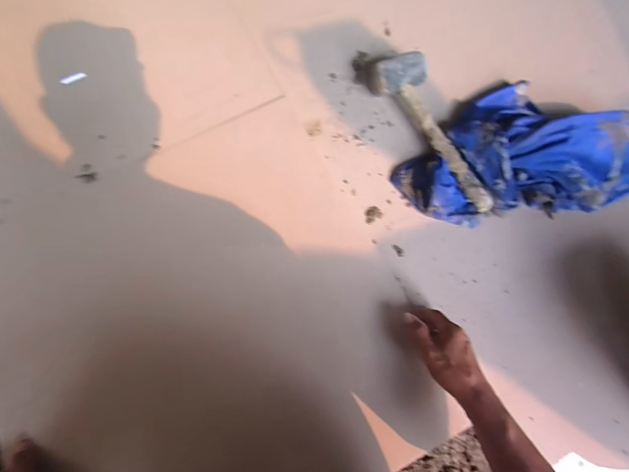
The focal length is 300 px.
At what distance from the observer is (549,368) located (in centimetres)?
43.3

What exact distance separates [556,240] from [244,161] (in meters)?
0.521

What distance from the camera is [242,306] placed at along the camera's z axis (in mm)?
495

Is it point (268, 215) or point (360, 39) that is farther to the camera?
point (360, 39)

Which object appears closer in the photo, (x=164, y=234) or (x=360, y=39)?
(x=164, y=234)

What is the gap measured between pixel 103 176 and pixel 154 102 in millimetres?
159

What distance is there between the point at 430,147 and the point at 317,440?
19.44 inches

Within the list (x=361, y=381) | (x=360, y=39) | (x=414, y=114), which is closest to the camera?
(x=361, y=381)

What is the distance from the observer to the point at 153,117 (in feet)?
1.779

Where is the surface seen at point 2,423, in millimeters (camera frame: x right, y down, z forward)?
(-432, 259, 418)

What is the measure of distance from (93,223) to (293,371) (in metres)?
0.397

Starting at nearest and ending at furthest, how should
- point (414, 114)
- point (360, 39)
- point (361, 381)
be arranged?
point (361, 381), point (414, 114), point (360, 39)

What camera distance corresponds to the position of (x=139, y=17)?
59.9cm

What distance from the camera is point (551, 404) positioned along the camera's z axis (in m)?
0.424

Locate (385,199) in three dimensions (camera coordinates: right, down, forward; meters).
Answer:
(0.119, -0.061, 0.505)

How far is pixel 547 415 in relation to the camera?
1.382ft

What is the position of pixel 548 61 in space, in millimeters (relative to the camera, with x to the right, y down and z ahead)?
(487, -363, 627)

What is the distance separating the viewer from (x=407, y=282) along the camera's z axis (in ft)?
1.554

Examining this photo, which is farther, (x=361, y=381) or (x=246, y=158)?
(x=246, y=158)

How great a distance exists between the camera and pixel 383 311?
0.451 m

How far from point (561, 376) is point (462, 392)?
0.201m

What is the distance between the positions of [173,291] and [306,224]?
0.762 ft

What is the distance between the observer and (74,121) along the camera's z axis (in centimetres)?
53.9
